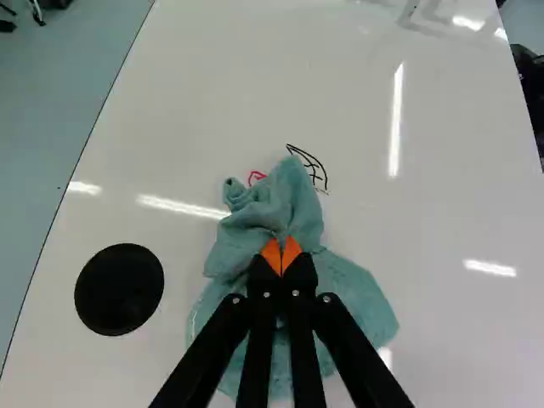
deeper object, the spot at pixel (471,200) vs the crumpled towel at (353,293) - the spot at pixel (471,200)
